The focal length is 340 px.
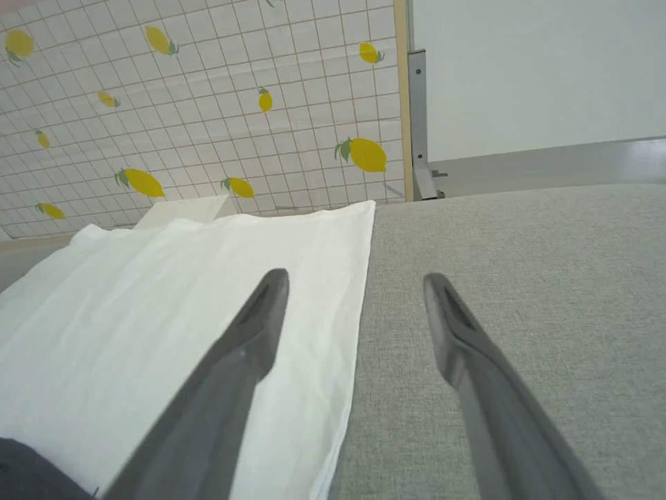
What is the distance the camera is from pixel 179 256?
1.059 ft

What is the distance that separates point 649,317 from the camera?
18.8 cm

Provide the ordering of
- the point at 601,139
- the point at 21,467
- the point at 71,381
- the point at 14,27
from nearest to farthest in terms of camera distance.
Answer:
the point at 21,467, the point at 71,381, the point at 14,27, the point at 601,139

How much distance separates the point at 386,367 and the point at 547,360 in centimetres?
8.6

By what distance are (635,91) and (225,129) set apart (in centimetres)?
100.9

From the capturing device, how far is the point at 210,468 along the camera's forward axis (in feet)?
0.19

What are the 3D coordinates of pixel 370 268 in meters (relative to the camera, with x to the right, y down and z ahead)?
(0.029, 0.014, 0.262)

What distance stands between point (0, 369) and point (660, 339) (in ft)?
1.39

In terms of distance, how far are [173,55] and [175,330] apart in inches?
26.94

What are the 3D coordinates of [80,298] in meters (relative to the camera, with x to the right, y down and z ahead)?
(-0.217, 0.042, 0.296)

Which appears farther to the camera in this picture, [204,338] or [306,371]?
[204,338]

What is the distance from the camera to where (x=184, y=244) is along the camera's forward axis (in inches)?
13.47

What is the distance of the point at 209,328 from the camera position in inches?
9.44

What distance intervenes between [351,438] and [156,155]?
2.916ft

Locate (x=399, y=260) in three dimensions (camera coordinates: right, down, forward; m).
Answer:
(0.052, 0.009, 0.265)

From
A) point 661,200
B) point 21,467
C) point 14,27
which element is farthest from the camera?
point 14,27

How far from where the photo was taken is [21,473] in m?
0.16

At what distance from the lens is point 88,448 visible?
18.4cm

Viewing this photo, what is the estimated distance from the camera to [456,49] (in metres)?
0.80

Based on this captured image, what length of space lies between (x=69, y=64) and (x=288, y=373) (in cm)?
89.7

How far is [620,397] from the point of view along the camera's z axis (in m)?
0.16

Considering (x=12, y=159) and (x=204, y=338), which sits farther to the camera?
(x=12, y=159)

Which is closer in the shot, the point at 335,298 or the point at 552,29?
the point at 335,298
